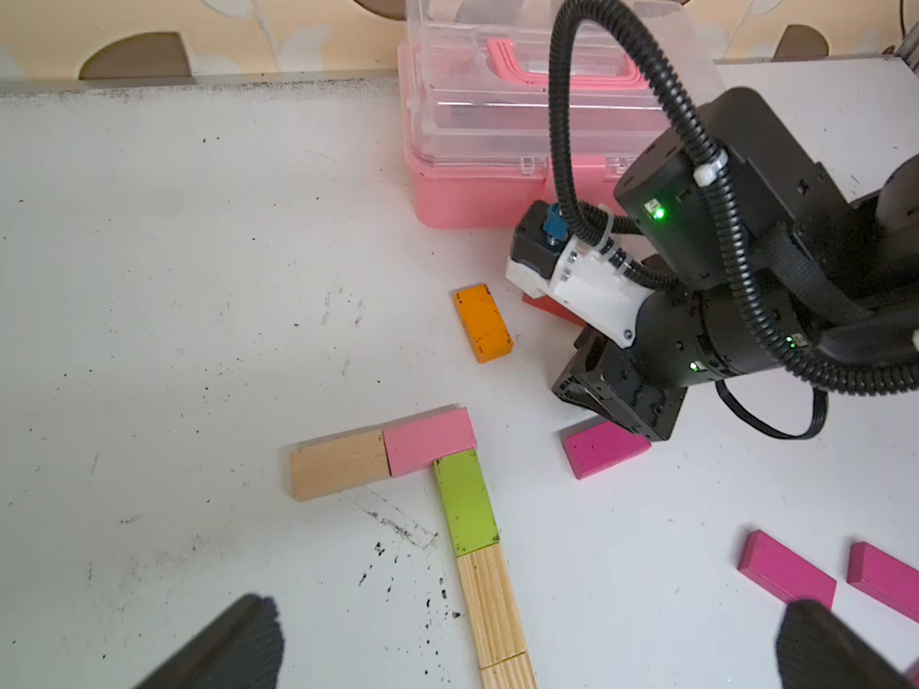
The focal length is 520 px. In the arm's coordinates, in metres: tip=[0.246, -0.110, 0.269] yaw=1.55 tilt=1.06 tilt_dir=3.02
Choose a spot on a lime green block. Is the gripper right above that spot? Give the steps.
Lime green block: at (466, 503)
Spot straight below the gripper: (455, 669)
Gap right in the image ≈ -0.001 m
Gap up in the image ≈ 0.085 m
Image right, in the arm's axes = (cos(yaw), sin(yaw)) = (cos(1.55), sin(1.55)) = (0.021, 1.000)
Image up, in the arm's axes = (-sin(yaw), cos(yaw)) = (-1.000, 0.021)
Move = gap right × image right + gap up × image up = -0.001 × (0.021, 1.000) + 0.085 × (-1.000, 0.021) = (-0.085, 0.001) m
New position = tip + move = (0.246, -0.110) + (-0.085, 0.001) = (0.161, -0.109) m
Distance to move = √((-0.085)² + 0.001²) = 0.085 m
Lined up (within 0.02 m)? 0.085 ≥ 0.02, so no
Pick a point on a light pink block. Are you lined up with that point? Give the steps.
Light pink block: at (431, 439)
Spot straight below the gripper: (455, 669)
Gap right in the image ≈ -0.028 m
Gap up in the image ≈ 0.123 m
Image right, in the arm's axes = (cos(yaw), sin(yaw)) = (cos(1.55), sin(1.55)) = (0.021, 1.000)
Image up, in the arm's axes = (-sin(yaw), cos(yaw)) = (-1.000, 0.021)
Move = gap right × image right + gap up × image up = -0.028 × (0.021, 1.000) + 0.123 × (-1.000, 0.021) = (-0.124, -0.025) m
New position = tip + move = (0.246, -0.110) + (-0.124, -0.025) = (0.122, -0.135) m
Distance to move = √((-0.124)² + (-0.025)²) = 0.126 m
Lined up (within 0.02 m)? 0.126 ≥ 0.02, so no
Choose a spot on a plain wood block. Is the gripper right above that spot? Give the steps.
Plain wood block: at (339, 463)
Spot straight below the gripper: (455, 669)
Gap right in the image ≈ -0.084 m
Gap up in the image ≈ 0.106 m
Image right, in the arm's axes = (cos(yaw), sin(yaw)) = (cos(1.55), sin(1.55)) = (0.021, 1.000)
Image up, in the arm's axes = (-sin(yaw), cos(yaw)) = (-1.000, 0.021)
Move = gap right × image right + gap up × image up = -0.084 × (0.021, 1.000) + 0.106 × (-1.000, 0.021) = (-0.108, -0.082) m
New position = tip + move = (0.246, -0.110) + (-0.108, -0.082) = (0.138, -0.192) m
Distance to move = √((-0.108)² + (-0.082)²) = 0.136 m
Lined up (within 0.02 m)? 0.136 ≥ 0.02, so no
